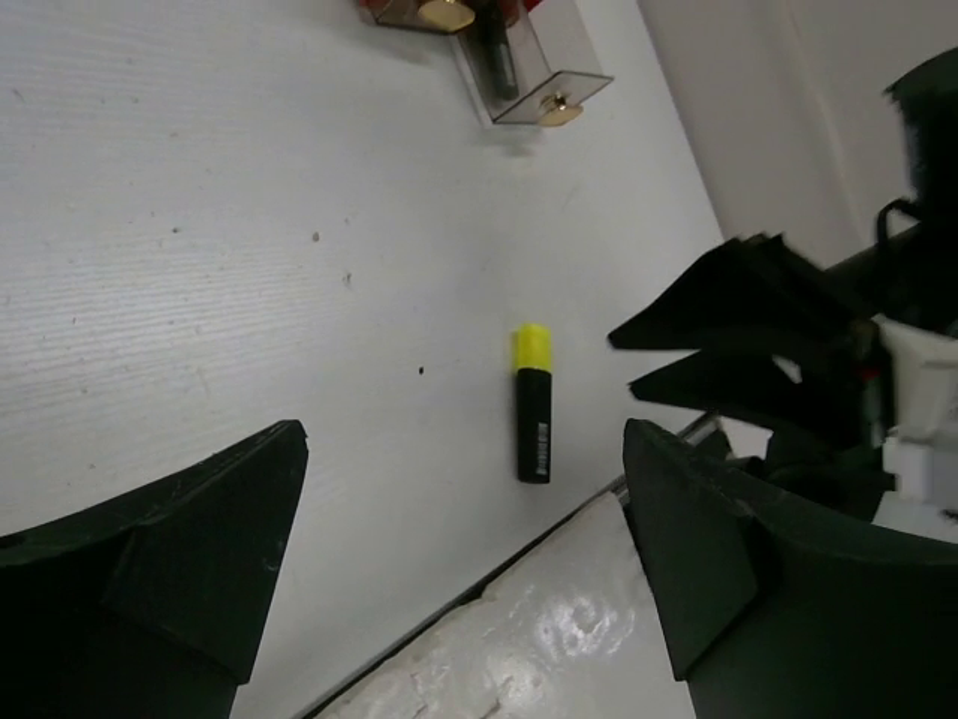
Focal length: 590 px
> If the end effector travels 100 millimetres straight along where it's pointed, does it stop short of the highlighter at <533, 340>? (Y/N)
Y
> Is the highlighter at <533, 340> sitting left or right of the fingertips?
Right
